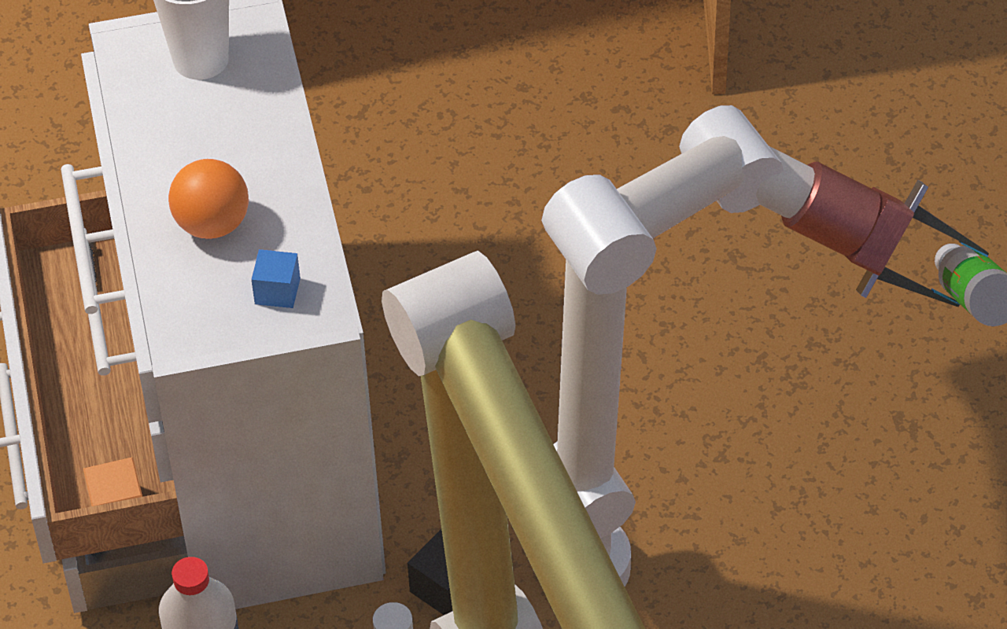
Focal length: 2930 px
[request] What's the distance to the cube located at (275, 278) from the camera position, in m? Just the number.
[reply] 2.38
[request] Quick one: depth of the bottle located at (974, 283), in m? Just the number.
[reply] 2.56
[request] In three-dimensional space, how far apart are the cube located at (275, 278) and the ball located at (208, 198), in m? Just the number.
[reply] 0.09
